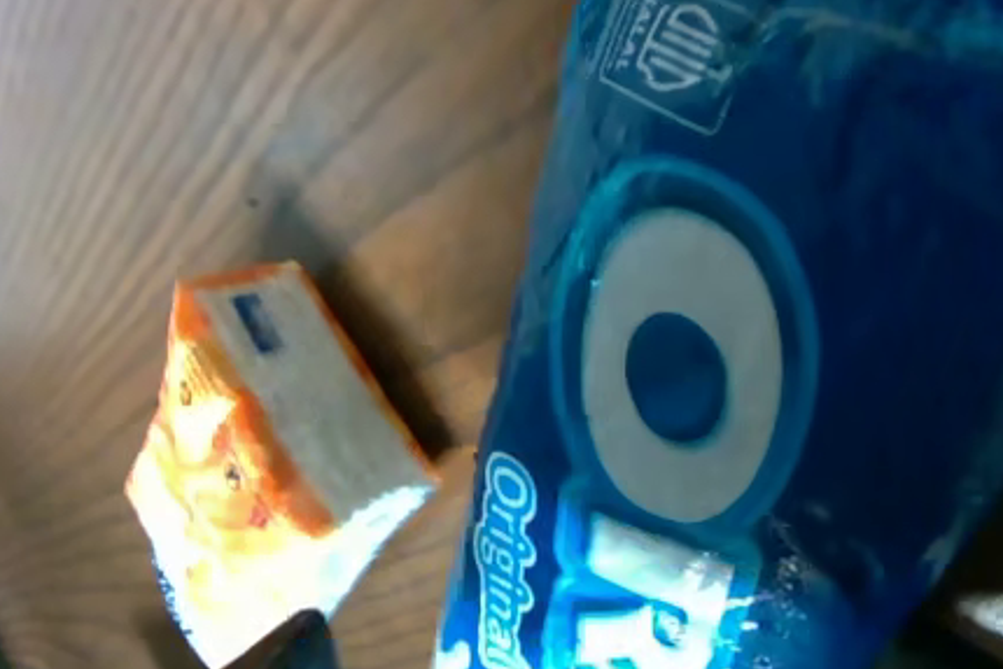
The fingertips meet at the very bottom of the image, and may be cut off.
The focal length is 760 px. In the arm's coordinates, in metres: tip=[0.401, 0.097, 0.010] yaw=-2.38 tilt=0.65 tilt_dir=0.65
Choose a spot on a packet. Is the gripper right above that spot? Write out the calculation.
Packet: at (283, 476)
Where the gripper would land: (577, 661)
Offset right in the picture: about -0.055 m
Offset up in the picture: about 0.011 m
Picture right, in the arm's axes = (cos(yaw), sin(yaw)) = (cos(-2.38), sin(-2.38)) = (-0.724, -0.690)
Picture up, in the arm's axes = (-sin(yaw), cos(yaw)) = (0.690, -0.724)
Move = offset right * picture right + offset up * picture up = -0.055 * (-0.724, -0.690) + 0.011 * (0.690, -0.724) = (0.047, 0.030) m
Goal = tip + move = (0.401, 0.097) + (0.047, 0.030) = (0.448, 0.127) m
Length of the move = sqrt(0.047^2 + 0.030^2) = 0.056 m
Lined up (within 0.02 m)? 0.056 >= 0.02, so no
